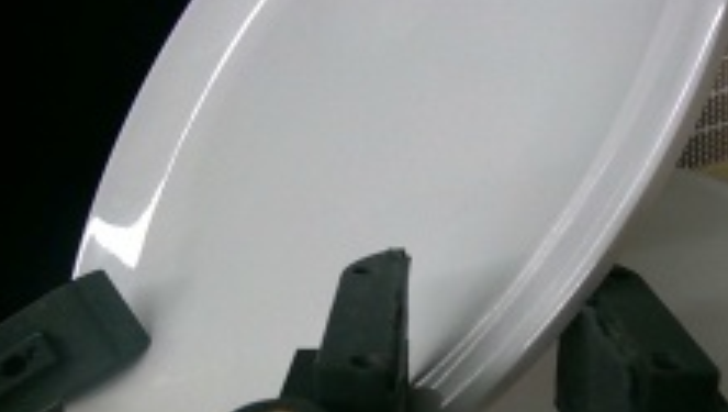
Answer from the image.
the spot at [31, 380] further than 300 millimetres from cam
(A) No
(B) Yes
A
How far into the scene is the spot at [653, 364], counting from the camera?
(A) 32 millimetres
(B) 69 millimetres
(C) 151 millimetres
B
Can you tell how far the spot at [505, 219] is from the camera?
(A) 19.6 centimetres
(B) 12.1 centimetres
B
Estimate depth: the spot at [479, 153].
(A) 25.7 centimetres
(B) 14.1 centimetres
B
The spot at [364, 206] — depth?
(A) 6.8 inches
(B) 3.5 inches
A
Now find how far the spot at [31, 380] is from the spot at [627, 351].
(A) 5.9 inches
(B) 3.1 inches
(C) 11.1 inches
A
